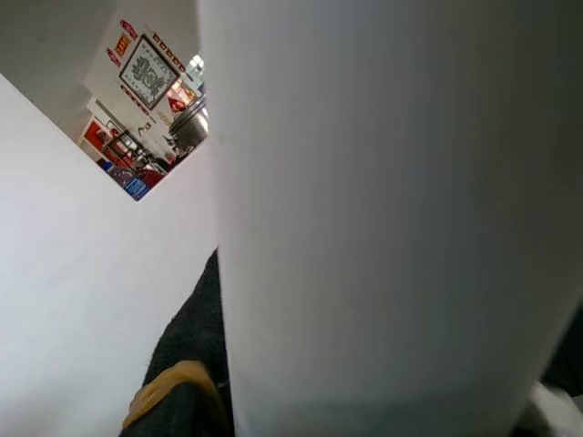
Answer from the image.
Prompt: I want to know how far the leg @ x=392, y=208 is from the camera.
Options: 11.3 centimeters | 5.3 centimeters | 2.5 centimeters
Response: 5.3 centimeters

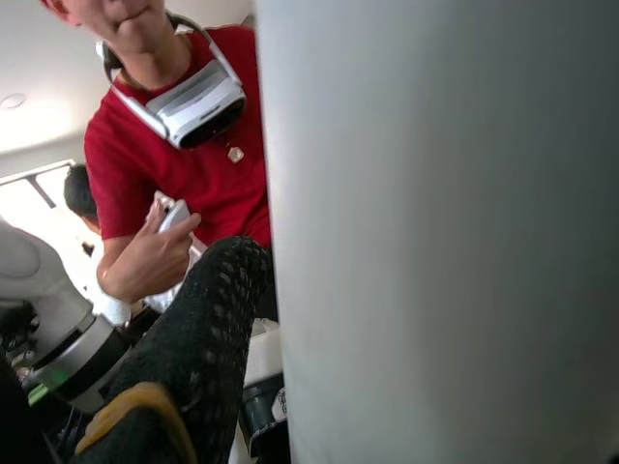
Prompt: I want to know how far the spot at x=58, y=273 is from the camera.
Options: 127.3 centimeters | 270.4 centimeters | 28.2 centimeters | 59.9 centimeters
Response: 28.2 centimeters

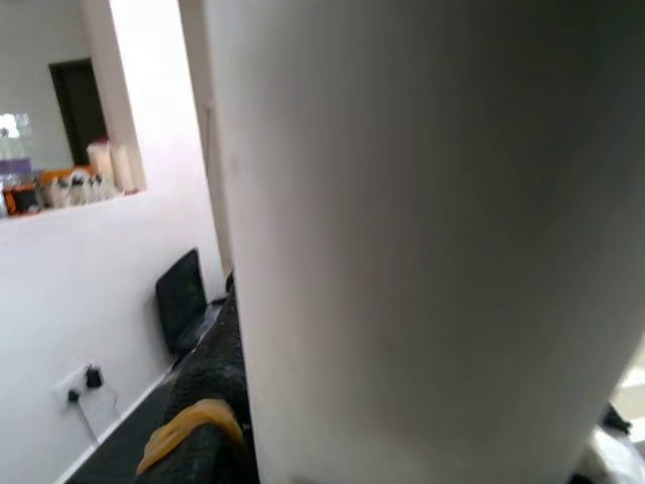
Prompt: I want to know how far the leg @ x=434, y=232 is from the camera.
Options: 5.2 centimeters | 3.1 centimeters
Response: 5.2 centimeters

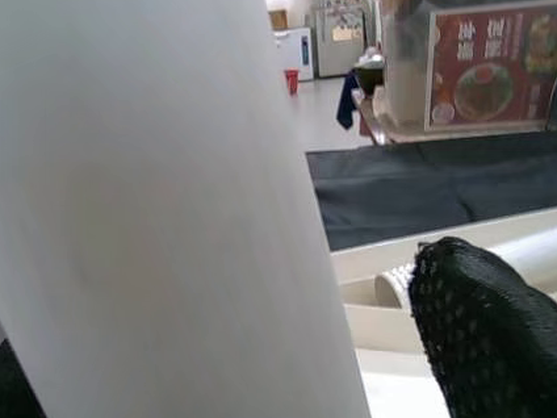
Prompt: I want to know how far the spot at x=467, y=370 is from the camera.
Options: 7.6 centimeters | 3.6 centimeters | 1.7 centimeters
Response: 7.6 centimeters

